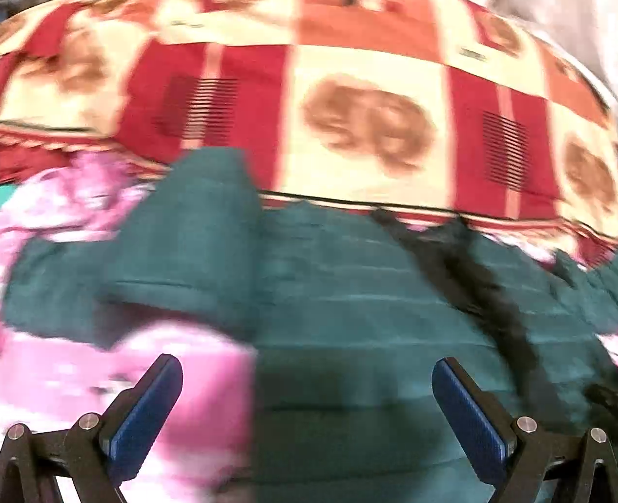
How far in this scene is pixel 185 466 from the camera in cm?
12.8

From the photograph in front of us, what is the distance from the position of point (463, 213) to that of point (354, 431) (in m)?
0.412

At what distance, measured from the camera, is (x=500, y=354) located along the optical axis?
8.09 inches

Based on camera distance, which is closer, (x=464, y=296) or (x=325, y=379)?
(x=325, y=379)

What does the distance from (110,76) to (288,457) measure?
19.08 inches

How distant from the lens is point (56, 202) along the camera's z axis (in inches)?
10.38

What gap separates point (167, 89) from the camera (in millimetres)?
375

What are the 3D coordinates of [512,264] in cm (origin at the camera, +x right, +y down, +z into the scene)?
(30.7, 1.2, 38.1)

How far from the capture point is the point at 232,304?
0.159m

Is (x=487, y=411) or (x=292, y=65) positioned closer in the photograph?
(x=487, y=411)

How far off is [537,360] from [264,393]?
0.238m

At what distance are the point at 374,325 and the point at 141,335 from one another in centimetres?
18.7

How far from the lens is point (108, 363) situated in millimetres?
180

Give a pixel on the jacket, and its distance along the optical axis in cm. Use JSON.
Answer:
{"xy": [360, 325], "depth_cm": 21.7}

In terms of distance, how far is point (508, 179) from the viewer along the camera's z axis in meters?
0.443

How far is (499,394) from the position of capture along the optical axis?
171 millimetres

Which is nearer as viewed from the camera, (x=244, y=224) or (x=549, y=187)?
(x=244, y=224)

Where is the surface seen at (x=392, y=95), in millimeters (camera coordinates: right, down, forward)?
(132, -251, 423)
